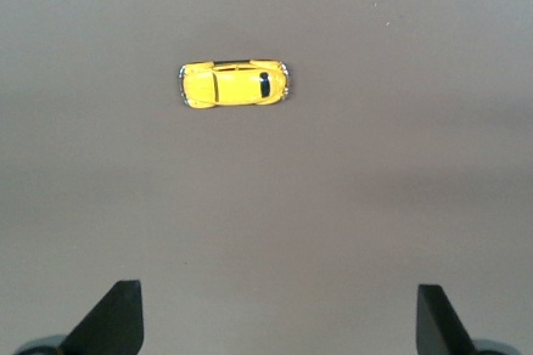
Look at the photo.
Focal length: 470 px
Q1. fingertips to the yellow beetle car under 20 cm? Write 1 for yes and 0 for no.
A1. 0

